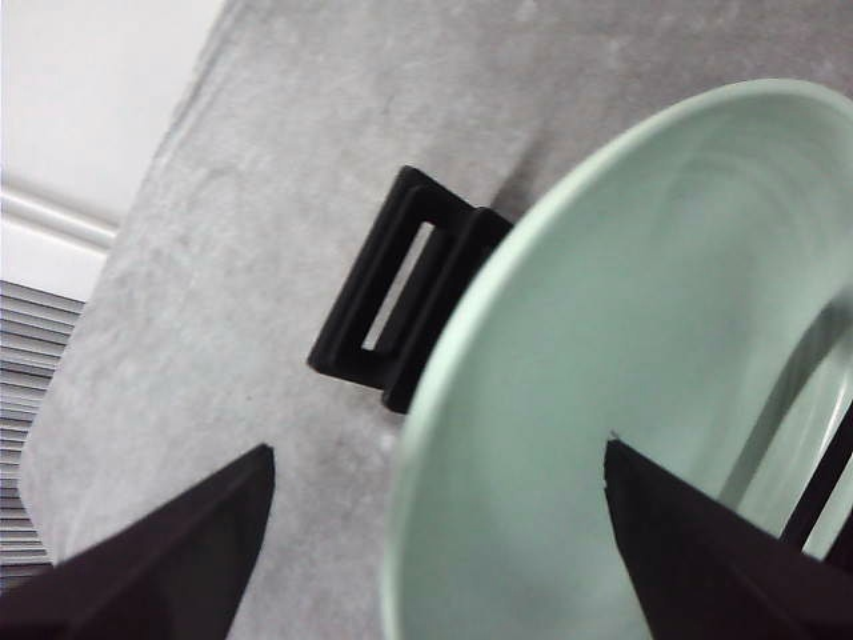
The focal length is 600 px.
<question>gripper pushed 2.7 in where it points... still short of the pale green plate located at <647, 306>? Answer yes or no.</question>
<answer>no</answer>
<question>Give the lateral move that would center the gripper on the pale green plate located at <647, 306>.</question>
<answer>Should be 5.6 cm to the right.</answer>
